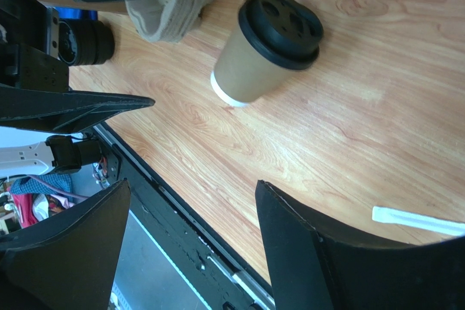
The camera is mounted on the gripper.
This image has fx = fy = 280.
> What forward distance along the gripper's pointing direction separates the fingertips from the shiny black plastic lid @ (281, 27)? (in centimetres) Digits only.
14.8
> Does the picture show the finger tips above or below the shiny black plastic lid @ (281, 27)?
below
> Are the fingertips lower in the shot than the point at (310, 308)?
no
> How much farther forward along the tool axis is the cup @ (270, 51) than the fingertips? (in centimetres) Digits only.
13.7
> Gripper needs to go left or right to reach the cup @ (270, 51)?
right
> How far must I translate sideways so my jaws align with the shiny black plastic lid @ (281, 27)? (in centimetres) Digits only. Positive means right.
+7.4
